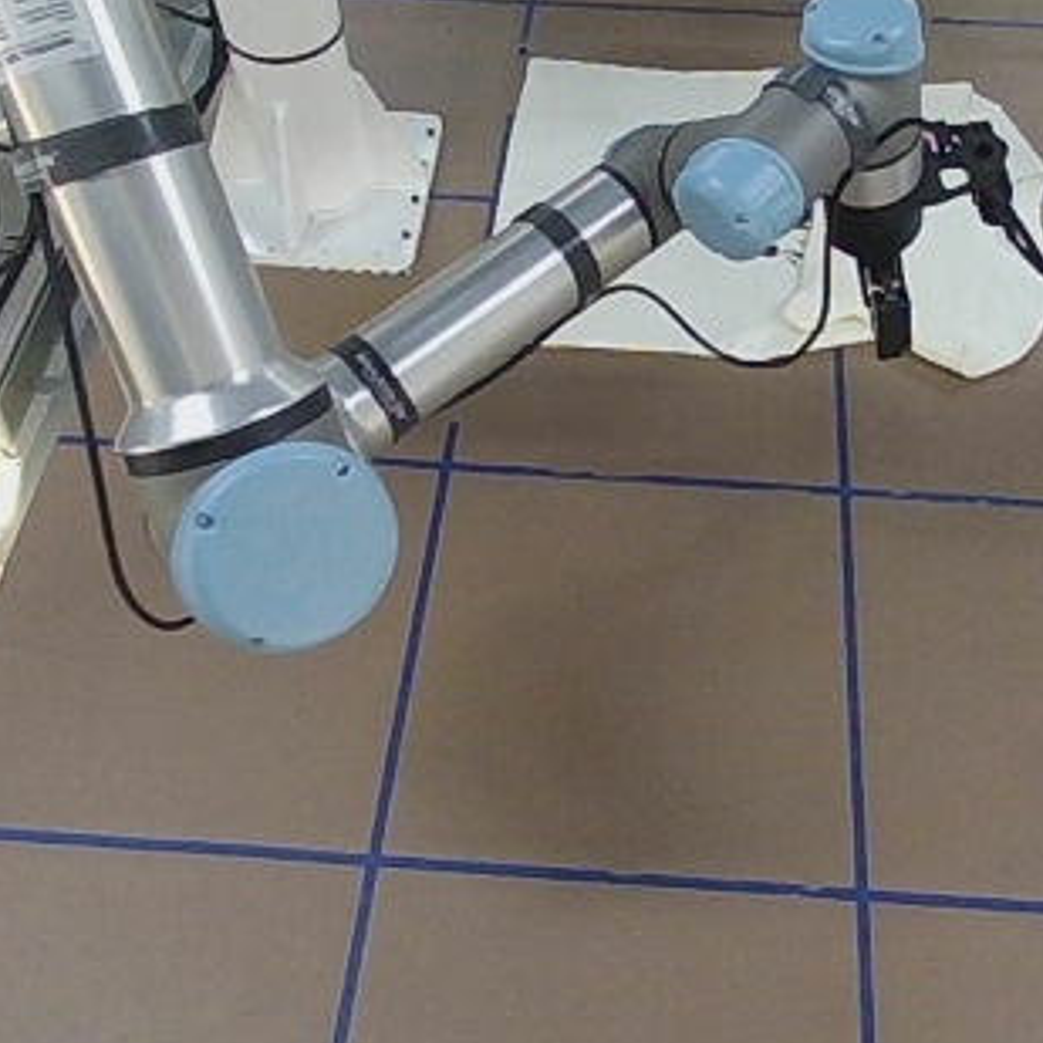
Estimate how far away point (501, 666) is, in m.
1.124
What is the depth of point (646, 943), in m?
0.984
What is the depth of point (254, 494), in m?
0.628
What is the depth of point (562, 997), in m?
0.959
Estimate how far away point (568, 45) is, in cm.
165.7
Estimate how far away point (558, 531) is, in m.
1.208
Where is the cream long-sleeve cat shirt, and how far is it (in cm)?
(970, 285), 139.9 cm
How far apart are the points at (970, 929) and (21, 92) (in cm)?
87.2
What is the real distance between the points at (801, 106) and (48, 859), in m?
0.827
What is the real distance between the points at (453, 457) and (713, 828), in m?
0.458
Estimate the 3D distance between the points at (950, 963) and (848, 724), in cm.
21.2
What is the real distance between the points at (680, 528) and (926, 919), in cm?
42.1
